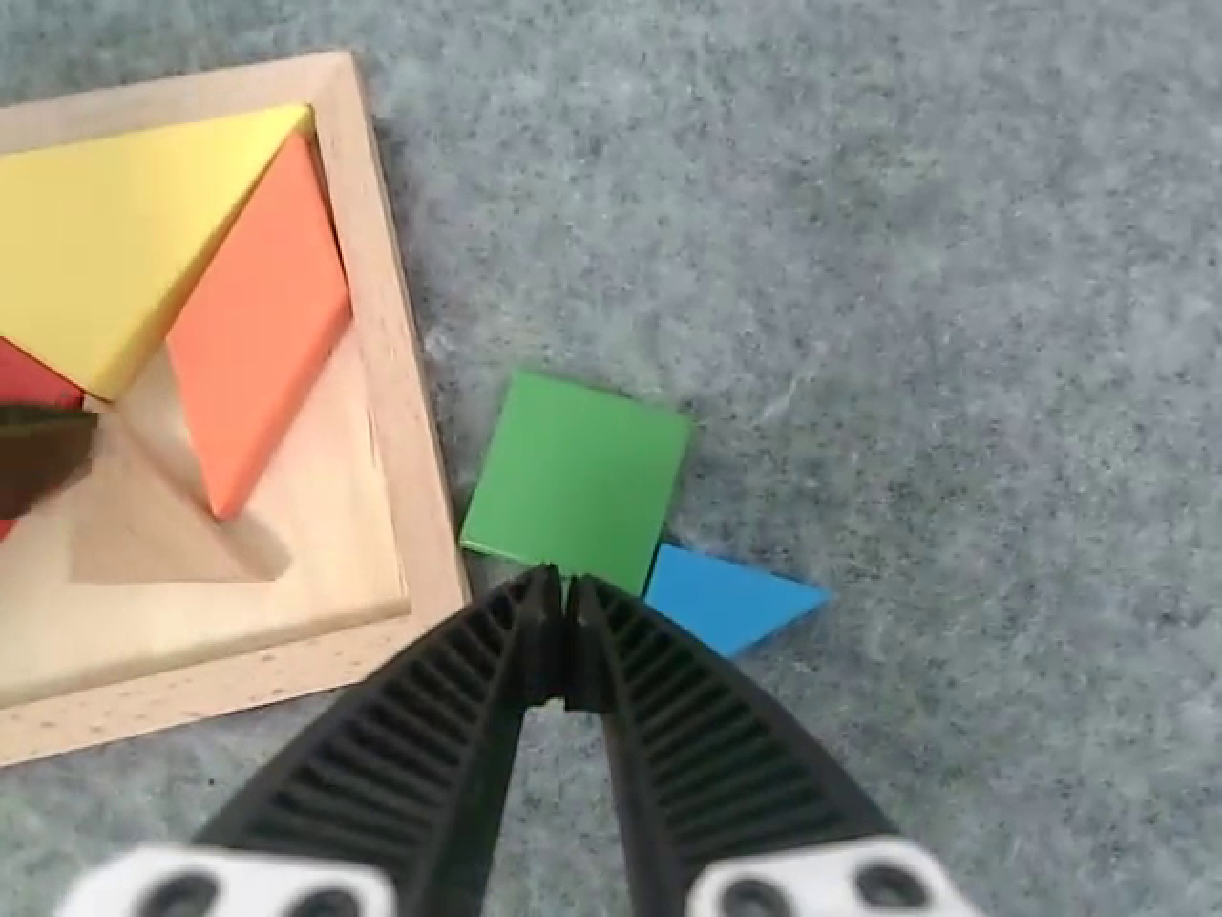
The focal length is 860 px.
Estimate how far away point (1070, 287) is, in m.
0.183
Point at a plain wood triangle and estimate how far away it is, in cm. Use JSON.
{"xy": [174, 541], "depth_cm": 16.1}
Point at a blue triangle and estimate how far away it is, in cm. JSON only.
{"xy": [730, 595], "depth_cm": 16.1}
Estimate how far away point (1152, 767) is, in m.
0.170
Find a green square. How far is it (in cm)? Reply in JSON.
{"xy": [575, 484], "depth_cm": 16.2}
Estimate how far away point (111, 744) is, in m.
0.159
